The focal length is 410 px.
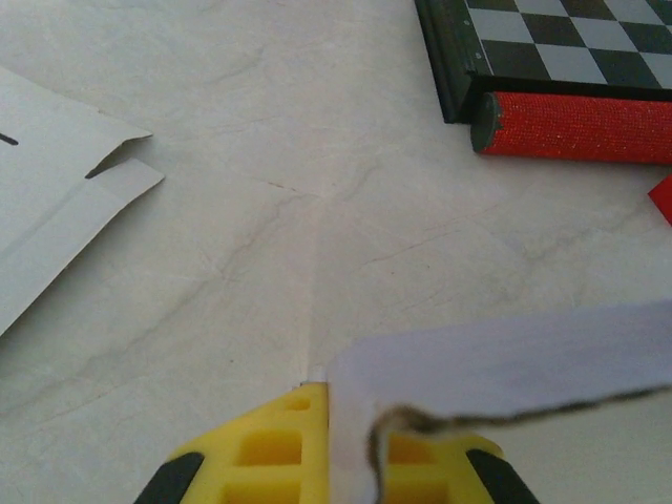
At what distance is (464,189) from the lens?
0.263 m

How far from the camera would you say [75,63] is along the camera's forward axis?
290 millimetres

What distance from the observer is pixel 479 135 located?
0.897 feet

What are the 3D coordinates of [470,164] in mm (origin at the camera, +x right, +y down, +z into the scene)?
(94, -60, 276)

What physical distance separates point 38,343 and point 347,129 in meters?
0.214

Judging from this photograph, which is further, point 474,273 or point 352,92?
point 352,92

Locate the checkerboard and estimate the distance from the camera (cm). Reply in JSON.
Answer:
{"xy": [567, 36], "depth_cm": 29.7}

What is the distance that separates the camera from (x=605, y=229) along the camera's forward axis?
0.257 metres

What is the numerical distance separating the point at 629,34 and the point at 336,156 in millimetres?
247

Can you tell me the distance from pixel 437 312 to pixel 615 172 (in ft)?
0.598

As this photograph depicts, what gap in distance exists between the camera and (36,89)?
0.879ft

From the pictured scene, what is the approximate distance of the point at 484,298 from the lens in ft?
0.731

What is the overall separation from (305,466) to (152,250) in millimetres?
185

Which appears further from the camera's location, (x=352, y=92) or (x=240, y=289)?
(x=352, y=92)

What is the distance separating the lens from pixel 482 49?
0.911 feet

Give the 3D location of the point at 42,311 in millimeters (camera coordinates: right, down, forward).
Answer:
(-138, 28, 195)

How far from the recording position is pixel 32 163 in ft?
0.713
